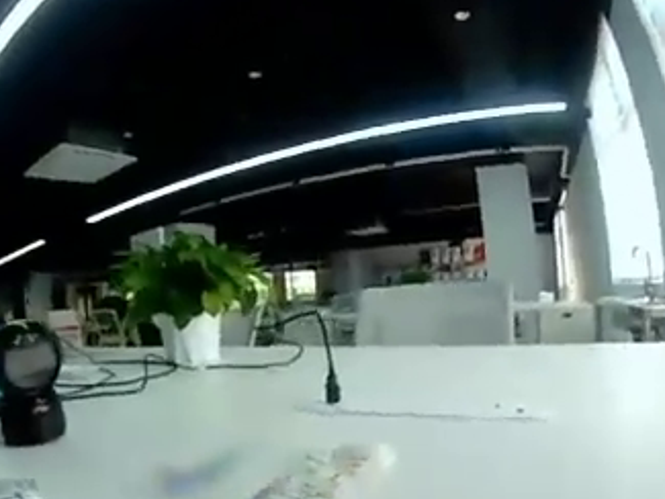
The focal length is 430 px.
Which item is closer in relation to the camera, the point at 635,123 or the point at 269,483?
the point at 269,483

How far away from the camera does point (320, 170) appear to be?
497.8 cm

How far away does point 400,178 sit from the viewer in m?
5.174

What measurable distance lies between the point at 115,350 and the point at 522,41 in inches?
132.50

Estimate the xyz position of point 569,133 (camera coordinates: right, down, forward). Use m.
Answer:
(2.662, -1.418, 4.288)

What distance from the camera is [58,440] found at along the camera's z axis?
0.368m

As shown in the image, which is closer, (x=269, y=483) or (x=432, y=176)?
(x=269, y=483)

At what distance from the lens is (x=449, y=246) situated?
5050 millimetres

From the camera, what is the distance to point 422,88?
3649 mm

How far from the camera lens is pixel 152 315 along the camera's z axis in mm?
910

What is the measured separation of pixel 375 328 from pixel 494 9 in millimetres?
2554

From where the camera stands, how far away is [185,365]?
2.949 feet

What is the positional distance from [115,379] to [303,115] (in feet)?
11.882

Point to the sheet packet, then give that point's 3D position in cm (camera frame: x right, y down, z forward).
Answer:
(312, 485), at (-1.2, 15.9, 26.3)

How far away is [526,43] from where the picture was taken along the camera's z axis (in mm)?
2897

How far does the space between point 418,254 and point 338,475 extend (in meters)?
4.888

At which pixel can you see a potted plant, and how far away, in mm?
[193,285], 904 mm

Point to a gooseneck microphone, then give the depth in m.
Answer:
(332, 391), 0.509 m

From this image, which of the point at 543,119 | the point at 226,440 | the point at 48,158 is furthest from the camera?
the point at 543,119

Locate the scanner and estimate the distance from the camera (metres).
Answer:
(31, 387), 0.366 metres

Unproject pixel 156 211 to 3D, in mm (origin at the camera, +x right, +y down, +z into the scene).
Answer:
(-2154, -532, 5093)
